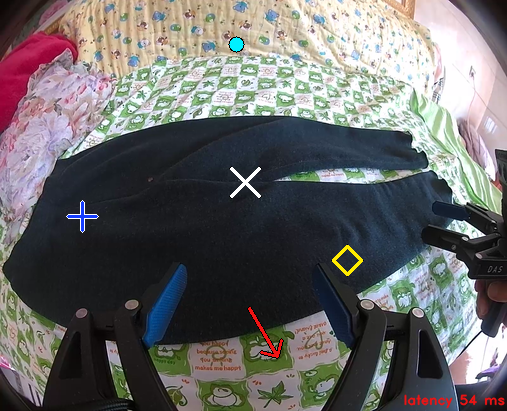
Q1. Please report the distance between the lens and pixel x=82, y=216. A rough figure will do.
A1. Around 7 inches.

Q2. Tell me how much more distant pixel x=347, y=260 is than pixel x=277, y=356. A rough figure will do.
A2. That's about 2 inches.

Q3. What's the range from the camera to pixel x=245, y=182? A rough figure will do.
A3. It's roughly 8 inches from the lens.

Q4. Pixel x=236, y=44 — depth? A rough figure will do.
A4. Estimated at 14 inches.

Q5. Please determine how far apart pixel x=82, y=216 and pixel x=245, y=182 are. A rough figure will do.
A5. It comes to 8 inches.

